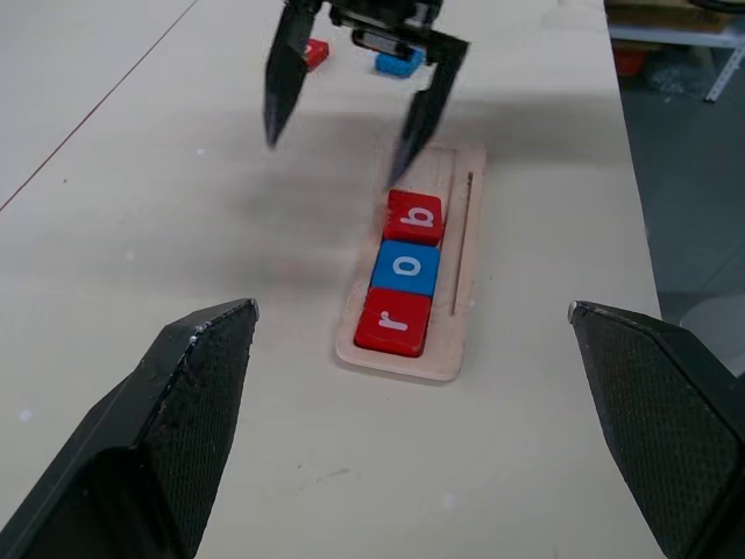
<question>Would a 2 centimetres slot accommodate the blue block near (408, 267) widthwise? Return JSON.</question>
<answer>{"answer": false}</answer>
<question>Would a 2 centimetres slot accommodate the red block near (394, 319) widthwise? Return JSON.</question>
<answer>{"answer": false}</answer>
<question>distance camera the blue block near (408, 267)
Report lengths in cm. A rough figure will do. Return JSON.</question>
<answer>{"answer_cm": 23}</answer>
